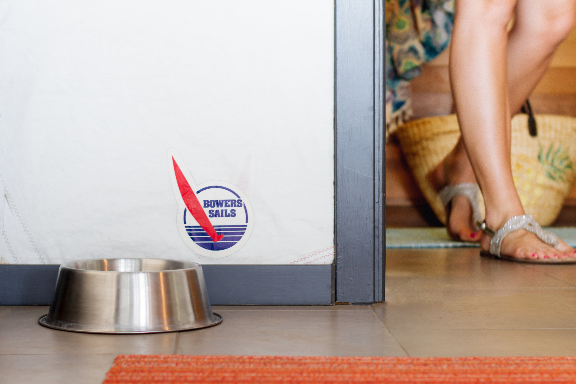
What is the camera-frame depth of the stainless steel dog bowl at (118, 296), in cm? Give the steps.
Edge pixels: (38, 318), (221, 318)
True span across the view ≈ 27.5 cm
Span in the image = 221 - 38 = 183 px
Focal length ≈ 1320 px
Depth = focal length * true span / span in the image = 1320 * 27.5 / 183 = 198.4 cm
